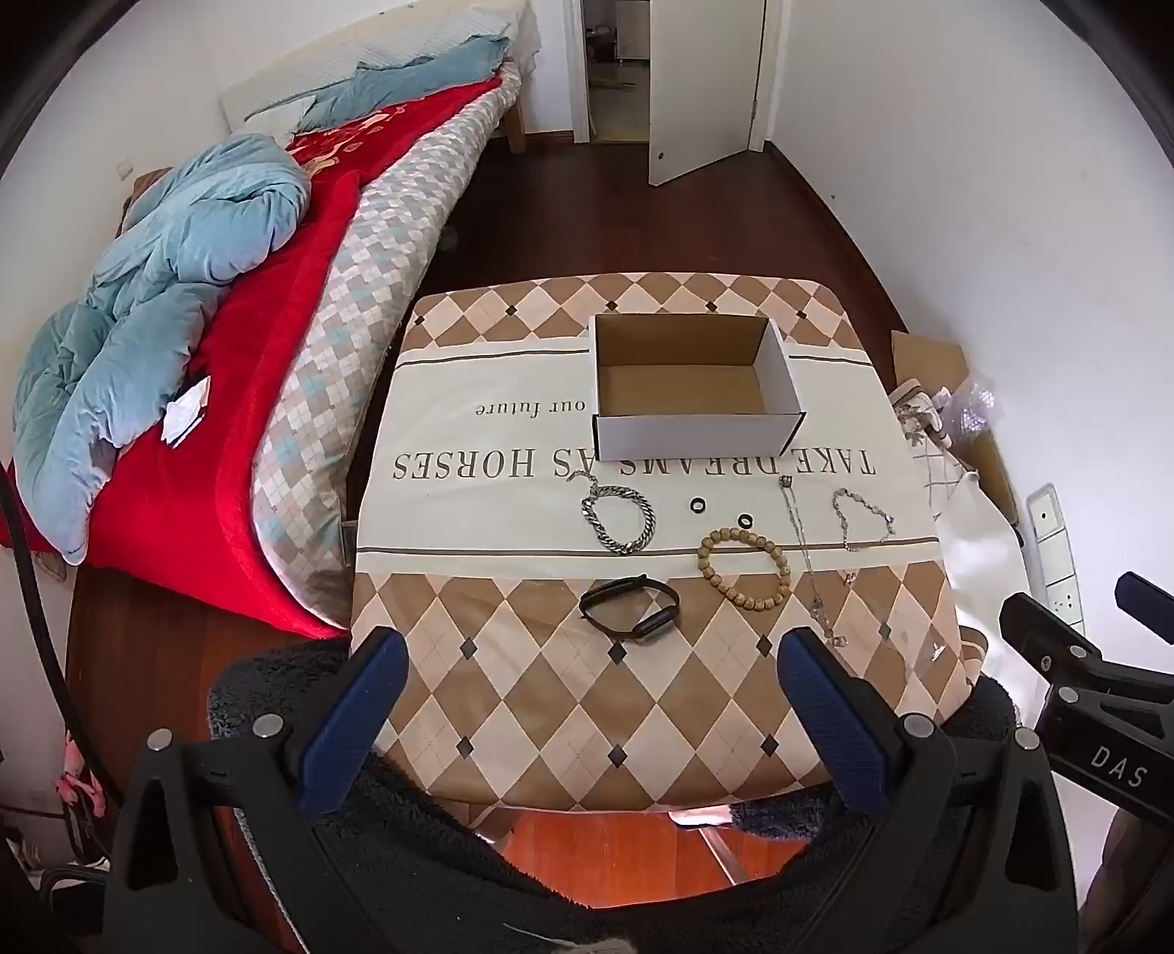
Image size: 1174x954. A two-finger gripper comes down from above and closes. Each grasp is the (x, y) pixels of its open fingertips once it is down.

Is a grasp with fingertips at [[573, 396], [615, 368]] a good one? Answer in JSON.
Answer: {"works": false, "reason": "off_balance"}

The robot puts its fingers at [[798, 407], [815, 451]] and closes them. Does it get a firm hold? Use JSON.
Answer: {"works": false, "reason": "slips"}

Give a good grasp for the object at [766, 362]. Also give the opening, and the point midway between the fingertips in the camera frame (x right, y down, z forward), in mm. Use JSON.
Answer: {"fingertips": [[566, 383], [622, 380]], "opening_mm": 50, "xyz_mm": [4, -105, 399]}

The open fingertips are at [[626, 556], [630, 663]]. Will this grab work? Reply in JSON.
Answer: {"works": true}

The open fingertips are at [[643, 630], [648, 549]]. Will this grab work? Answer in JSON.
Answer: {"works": false, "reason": "finger_hits_object"}

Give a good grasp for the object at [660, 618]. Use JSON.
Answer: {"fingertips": [[640, 651], [643, 567]]}

